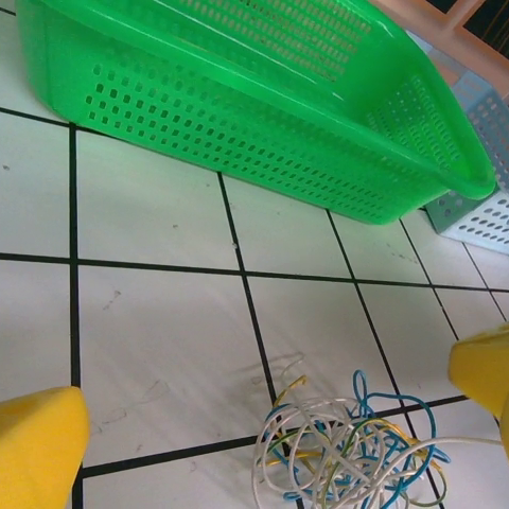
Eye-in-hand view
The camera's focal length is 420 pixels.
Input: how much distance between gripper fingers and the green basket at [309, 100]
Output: 185 millimeters.
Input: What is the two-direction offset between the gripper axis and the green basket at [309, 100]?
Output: 10 millimeters right, then 47 millimeters up.
